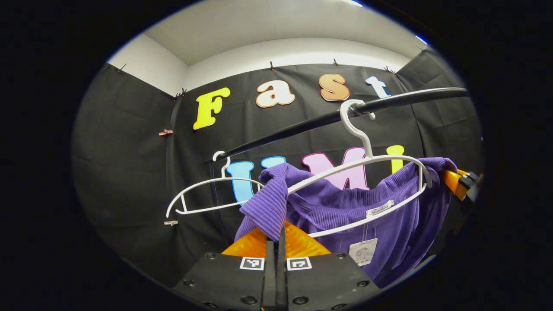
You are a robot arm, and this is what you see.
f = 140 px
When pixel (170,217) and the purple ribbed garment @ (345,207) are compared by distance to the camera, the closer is the purple ribbed garment @ (345,207).
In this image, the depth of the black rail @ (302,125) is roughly 0.22 meters.
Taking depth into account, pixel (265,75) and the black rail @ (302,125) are 0.84 meters apart.
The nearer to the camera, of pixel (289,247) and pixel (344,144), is pixel (289,247).
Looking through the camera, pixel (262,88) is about 0.79 meters away.
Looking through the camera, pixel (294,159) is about 0.70 meters away.
